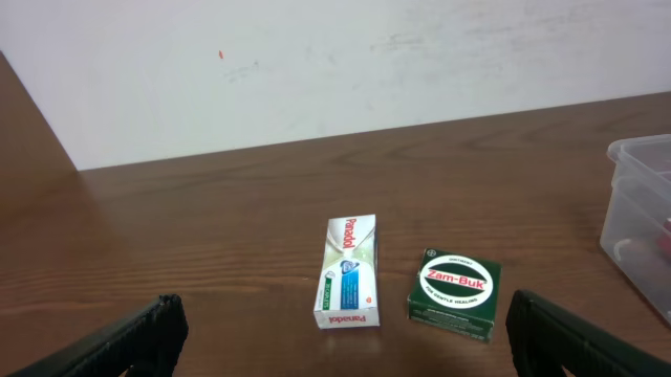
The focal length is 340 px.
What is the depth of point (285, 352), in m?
0.268
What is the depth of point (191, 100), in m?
0.585
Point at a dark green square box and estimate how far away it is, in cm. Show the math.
Position in the image: (455, 289)
Edges: (414, 284), (496, 303)
Span in pixels = √((496 - 414)² + (303 - 284)²) = 84 px
True span ≈ 6.1 cm
Distance = focal length × true span / span in pixels = 340 × 6.1 / 84 = 24.7 cm
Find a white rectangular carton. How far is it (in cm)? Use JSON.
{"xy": [346, 303], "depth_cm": 26.8}
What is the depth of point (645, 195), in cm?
23.5
